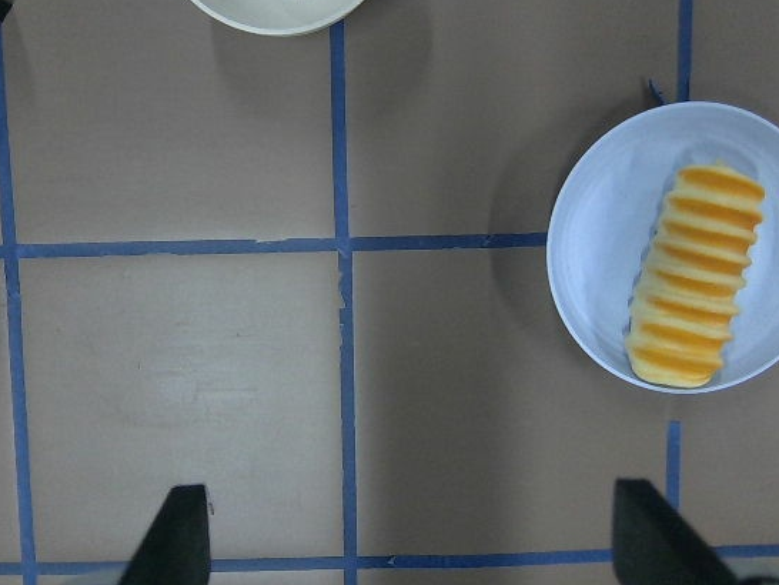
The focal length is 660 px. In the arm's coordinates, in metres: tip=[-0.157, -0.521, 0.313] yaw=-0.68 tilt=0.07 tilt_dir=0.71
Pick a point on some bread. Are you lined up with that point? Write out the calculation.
Bread: at (682, 308)
Going straight down, the gripper lands at: (370, 319)
Error right in the image ≈ 0.205 m
Error up in the image ≈ 0.007 m
Image right, in the arm's axes = (cos(yaw), sin(yaw)) = (cos(-0.68), sin(-0.68)) = (0.778, -0.629)
Image up, in the arm's axes = (-sin(yaw), cos(yaw)) = (0.629, 0.778)
Move = error right × image right + error up × image up = 0.205 × (0.778, -0.629) + 0.007 × (0.629, 0.778) = (0.164, -0.123) m
New position = tip + move = (-0.157, -0.521) + (0.164, -0.123) = (0.007, -0.644) m
Length of the move = √(0.164² + (-0.123)²) = 0.205 m
Lined up (within 0.02 m)? 0.205 ≥ 0.02, so no
